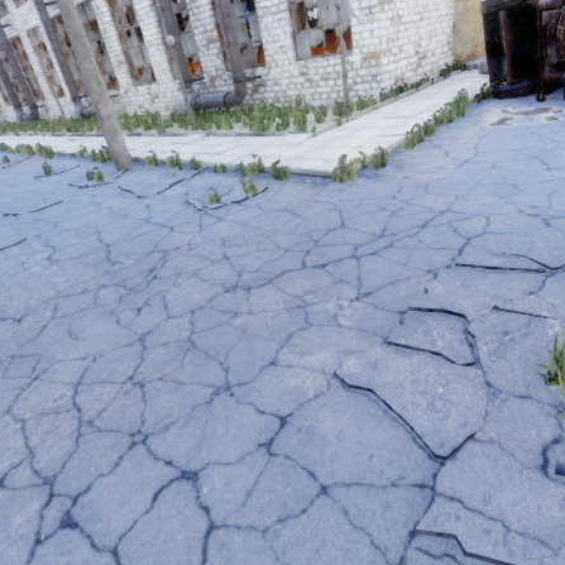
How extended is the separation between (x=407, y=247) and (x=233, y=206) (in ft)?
11.9

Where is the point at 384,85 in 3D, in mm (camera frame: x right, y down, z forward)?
(3775, -7279, 14410)

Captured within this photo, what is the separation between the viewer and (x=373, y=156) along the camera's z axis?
25.9ft

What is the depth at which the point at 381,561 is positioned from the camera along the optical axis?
2.26m

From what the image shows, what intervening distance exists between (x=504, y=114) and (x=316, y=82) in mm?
8380

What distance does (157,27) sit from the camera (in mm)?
20552

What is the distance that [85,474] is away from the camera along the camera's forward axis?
307 centimetres

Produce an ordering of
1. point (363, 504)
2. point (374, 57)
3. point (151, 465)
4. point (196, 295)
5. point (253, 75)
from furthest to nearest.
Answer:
point (253, 75) → point (374, 57) → point (196, 295) → point (151, 465) → point (363, 504)

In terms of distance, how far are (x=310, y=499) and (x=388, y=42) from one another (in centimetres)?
1555

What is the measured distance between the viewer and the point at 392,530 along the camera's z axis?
2382mm

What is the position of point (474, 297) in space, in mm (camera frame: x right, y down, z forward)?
(1850, 137, 3902)

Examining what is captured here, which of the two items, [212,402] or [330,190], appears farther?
[330,190]

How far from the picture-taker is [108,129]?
37.0ft

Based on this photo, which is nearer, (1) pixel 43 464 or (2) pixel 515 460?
(2) pixel 515 460

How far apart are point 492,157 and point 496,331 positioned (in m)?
5.23

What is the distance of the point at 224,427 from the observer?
10.5 ft

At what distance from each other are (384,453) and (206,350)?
196 centimetres

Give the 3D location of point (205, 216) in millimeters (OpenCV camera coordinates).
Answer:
(-1403, -1213, 7316)

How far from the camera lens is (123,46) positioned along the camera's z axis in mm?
23672

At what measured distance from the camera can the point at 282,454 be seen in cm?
292

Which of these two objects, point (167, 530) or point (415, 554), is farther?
point (167, 530)

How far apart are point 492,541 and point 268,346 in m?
2.25

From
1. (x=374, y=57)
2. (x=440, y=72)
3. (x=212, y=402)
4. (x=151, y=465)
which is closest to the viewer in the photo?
(x=151, y=465)
